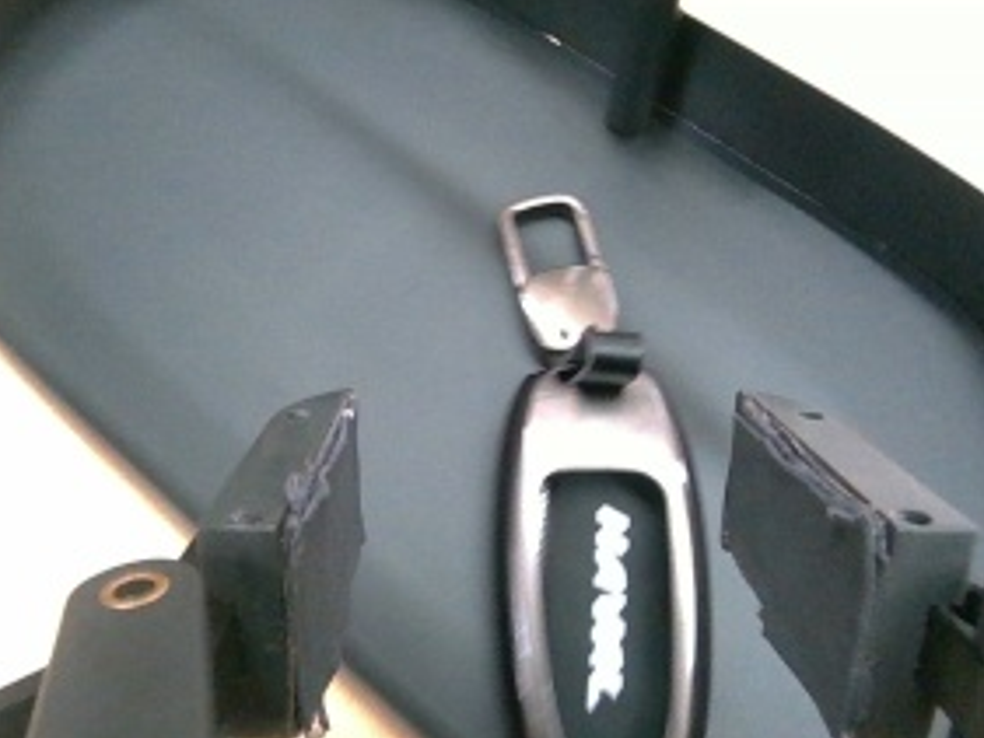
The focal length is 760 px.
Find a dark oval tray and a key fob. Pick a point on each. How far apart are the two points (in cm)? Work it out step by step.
Dark oval tray: pixel (208, 169), depth ≈ 19.8 cm
Key fob: pixel (607, 564), depth ≈ 14.3 cm
Difference across the image ≈ 13.2 cm
Depth difference = 19.8 - 14.3 = 5.5 cm
Straight-line distance = sqrt(difference across the image^2 + depth difference^2) = sqrt(13.2^2 + 5.5^2) = 14.3 cm
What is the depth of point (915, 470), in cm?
16.6
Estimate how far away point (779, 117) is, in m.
0.177
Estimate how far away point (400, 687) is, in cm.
15.5
